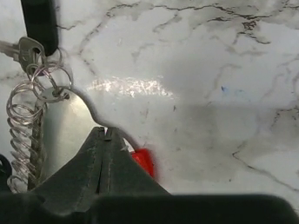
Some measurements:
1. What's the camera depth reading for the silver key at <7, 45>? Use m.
0.210
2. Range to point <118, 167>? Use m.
0.099
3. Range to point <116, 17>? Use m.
0.177
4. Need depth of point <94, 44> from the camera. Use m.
0.188
